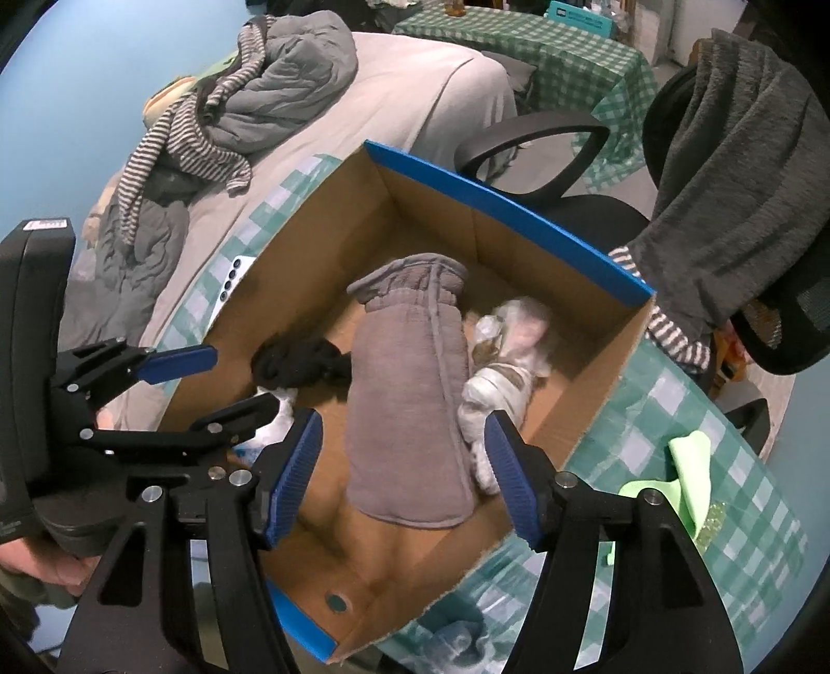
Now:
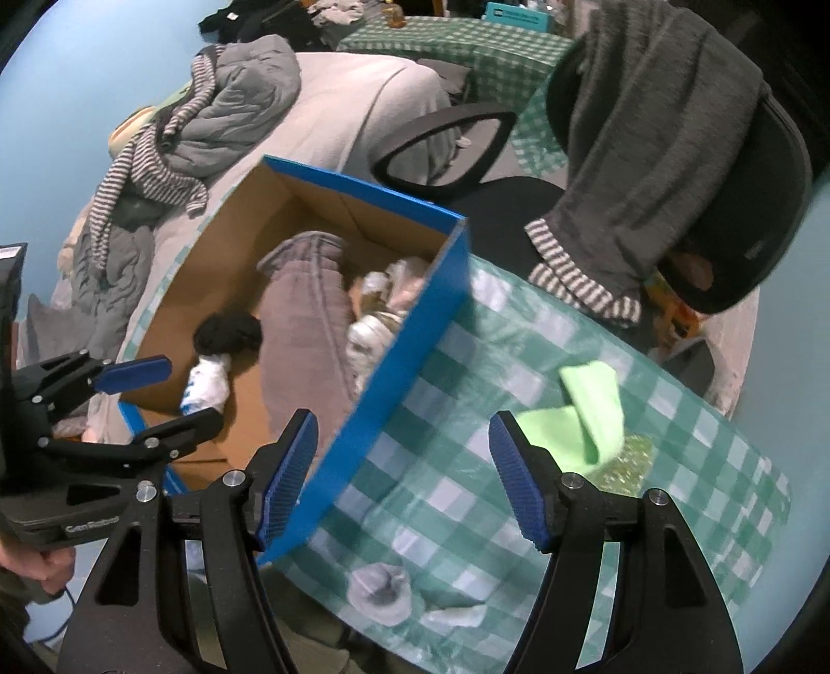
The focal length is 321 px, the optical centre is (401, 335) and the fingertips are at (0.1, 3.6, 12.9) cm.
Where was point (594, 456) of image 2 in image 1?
[690, 528]
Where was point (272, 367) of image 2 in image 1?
[364, 417]
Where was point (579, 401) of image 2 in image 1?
[683, 473]
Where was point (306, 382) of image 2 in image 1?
[410, 443]
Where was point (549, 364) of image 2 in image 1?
[659, 432]
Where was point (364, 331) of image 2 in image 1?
[486, 387]
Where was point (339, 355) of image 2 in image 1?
[455, 415]
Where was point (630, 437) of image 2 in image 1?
[711, 505]
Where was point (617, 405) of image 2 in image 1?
[708, 475]
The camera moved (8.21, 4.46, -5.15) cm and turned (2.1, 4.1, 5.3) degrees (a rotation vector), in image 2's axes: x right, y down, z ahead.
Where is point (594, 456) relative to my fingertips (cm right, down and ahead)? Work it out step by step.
In image 1: (690, 528)
Lens distortion: too large to triangulate
Estimated depth ~ 20.9 cm
Right of the camera ~ 15.5 cm
Down from the camera ~ 9.7 cm
Offset = (right, down, depth) - fingertips = (15.5, 9.7, 20.9) - (0.1, 3.6, 12.9) = (15.4, 6.1, 8.0) cm
Between the fingers? no
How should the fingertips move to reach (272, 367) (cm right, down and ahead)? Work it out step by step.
In image 1: (364, 417)
Lens distortion: too large to triangulate
Estimated depth ~ 27.2 cm
Right of the camera ~ -11.6 cm
Down from the camera ~ 2.9 cm
Offset = (right, down, depth) - fingertips = (-11.6, 2.9, 27.2) - (0.1, 3.6, 12.9) = (-11.7, -0.7, 14.3) cm
Between the fingers? no
